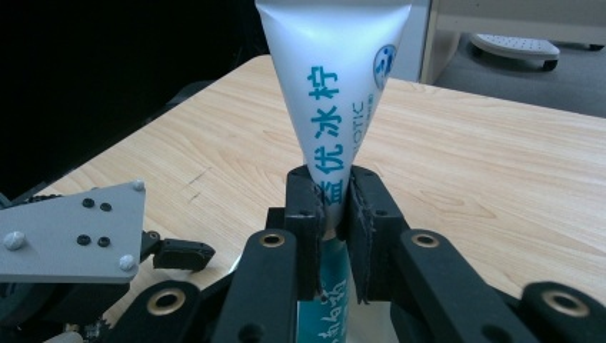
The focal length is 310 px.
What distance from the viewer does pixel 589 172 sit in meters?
0.28

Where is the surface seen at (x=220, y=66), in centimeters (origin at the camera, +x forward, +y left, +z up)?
(177.8, 46.8, 60.1)

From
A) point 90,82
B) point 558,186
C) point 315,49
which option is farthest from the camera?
point 90,82

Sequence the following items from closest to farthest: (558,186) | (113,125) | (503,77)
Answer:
(558,186) → (113,125) → (503,77)

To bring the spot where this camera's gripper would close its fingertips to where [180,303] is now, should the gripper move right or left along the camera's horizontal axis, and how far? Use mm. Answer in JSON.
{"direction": "left", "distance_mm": 31}

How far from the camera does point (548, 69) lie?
1497mm

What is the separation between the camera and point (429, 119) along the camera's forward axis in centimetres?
36.0

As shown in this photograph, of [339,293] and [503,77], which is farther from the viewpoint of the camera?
[503,77]

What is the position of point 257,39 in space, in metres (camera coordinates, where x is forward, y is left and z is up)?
(1.420, 0.204, 0.604)

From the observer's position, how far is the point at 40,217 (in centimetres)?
12.0

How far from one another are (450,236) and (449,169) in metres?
0.08

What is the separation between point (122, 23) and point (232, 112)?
1179 mm

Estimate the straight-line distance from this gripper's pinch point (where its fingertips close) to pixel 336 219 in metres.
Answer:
0.02

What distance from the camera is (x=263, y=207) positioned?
11.42 inches

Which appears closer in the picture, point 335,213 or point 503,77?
point 335,213

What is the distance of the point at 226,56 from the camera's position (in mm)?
1780

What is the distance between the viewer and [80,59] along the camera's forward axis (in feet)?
3.89

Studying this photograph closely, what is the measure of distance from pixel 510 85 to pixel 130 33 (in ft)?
5.62

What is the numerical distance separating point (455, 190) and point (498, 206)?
3.5 cm

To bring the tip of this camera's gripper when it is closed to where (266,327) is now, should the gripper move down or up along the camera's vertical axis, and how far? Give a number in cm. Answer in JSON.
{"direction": "down", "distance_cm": 1.8}

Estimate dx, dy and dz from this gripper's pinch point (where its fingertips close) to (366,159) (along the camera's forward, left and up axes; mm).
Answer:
(210, -58, 19)

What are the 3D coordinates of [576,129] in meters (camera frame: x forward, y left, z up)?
(0.318, -0.283, 0.043)

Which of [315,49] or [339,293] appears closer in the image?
[315,49]

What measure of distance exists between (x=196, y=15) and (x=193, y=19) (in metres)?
0.03

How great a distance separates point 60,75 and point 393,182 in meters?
1.35

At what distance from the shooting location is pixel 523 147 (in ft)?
1.01

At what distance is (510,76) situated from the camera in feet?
4.89
